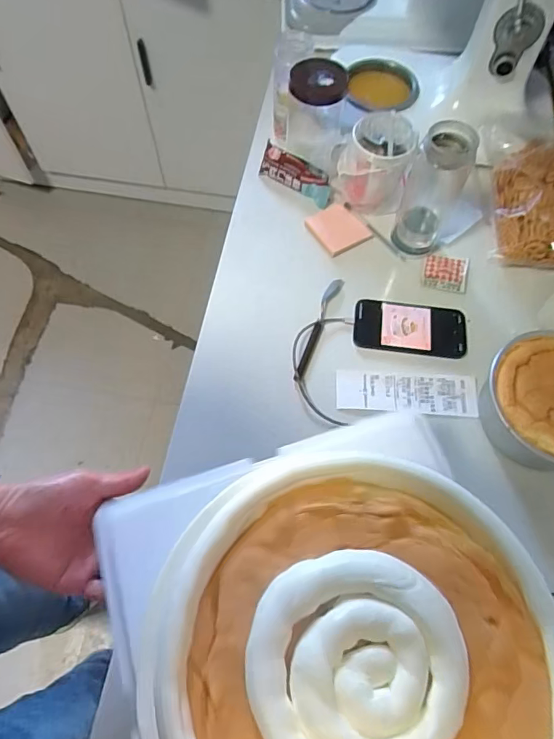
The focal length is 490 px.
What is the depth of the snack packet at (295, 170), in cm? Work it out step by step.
Opposite edges: (262, 156), (332, 194)
True size across the view ≈ 12.4 cm
Apparent size = √((332 - 262)² + (194 - 156)²) = 80 px
Distance = focal length · true size / apparent size = 490 · 12.4 / 80 = 76.0 cm
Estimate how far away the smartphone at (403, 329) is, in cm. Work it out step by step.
Opposite edges: (353, 323), (467, 336)
True size across the view ≈ 15.6 cm
Apparent size = √((467 - 353)² + (336 - 323)²) = 115 px
Distance = focal length · true size / apparent size = 490 · 15.6 / 115 = 66.5 cm
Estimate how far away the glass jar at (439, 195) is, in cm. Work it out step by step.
Opposite edges: (462, 122), (403, 254)
True size across the view ≈ 19.6 cm
Apparent size = √((462 - 403)² + (254 - 122)²) = 145 px
Distance = focal length · true size / apparent size = 490 · 19.6 / 145 = 66.2 cm
